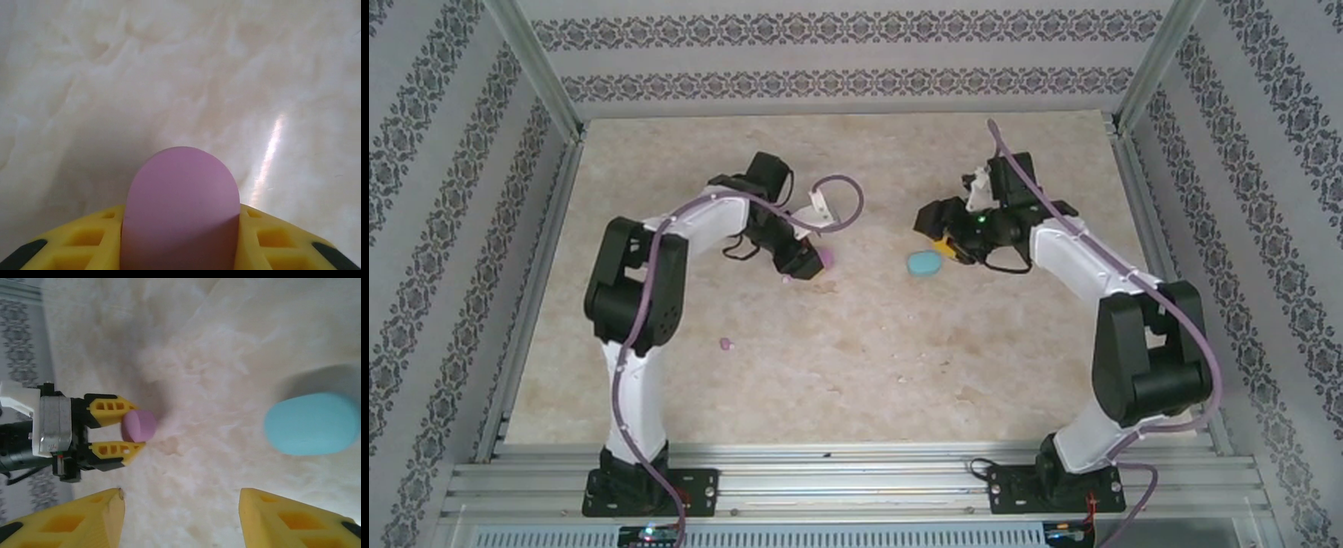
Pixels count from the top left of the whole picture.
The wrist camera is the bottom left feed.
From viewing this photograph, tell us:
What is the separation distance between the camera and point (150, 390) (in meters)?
0.312

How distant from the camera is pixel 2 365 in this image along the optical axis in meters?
0.637

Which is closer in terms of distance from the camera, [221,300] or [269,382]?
[269,382]

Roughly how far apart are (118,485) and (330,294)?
42.9 centimetres

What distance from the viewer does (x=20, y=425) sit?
0.792 ft

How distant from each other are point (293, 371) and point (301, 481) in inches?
3.48

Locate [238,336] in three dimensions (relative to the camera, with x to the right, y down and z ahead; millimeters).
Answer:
(53, -72, 201)

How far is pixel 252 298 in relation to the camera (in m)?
0.186

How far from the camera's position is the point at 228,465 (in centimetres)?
23.1

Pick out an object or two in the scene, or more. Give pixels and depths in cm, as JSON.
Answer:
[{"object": "blue case", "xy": [313, 424], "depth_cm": 14.3}]

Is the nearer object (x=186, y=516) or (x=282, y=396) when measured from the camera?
(x=282, y=396)

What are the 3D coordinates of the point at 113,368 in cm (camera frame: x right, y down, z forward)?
(-11.6, -8.2, 38.4)

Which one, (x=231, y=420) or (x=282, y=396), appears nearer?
(x=282, y=396)

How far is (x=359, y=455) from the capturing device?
5.81 inches

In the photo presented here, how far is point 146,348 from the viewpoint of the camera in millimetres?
305

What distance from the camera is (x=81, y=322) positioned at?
459 millimetres

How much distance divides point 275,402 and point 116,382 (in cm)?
27.9

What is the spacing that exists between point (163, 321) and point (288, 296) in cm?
14.9
